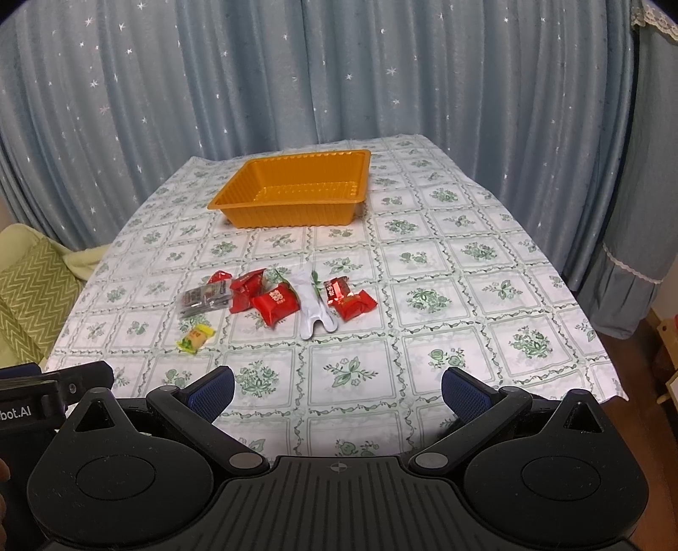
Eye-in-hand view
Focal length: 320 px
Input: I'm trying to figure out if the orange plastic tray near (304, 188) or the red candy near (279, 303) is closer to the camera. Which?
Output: The red candy
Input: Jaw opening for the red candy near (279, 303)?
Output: 49 mm
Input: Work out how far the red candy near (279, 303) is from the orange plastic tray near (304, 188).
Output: 357 mm
